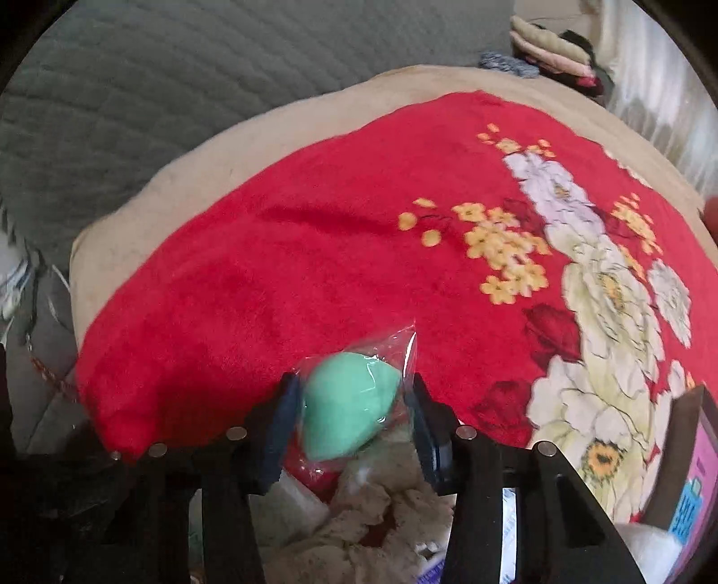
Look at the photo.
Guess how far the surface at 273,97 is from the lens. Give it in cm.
38.8 centimeters or so.

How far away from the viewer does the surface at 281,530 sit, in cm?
I'd estimate 8.8 centimeters.

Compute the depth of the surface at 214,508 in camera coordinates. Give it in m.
It's roughly 0.046 meters from the lens.

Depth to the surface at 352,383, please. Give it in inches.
It's roughly 4.3 inches from the lens.

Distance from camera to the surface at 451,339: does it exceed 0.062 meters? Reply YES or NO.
YES

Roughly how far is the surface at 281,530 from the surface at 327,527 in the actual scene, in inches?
About 0.8 inches, straight-line.

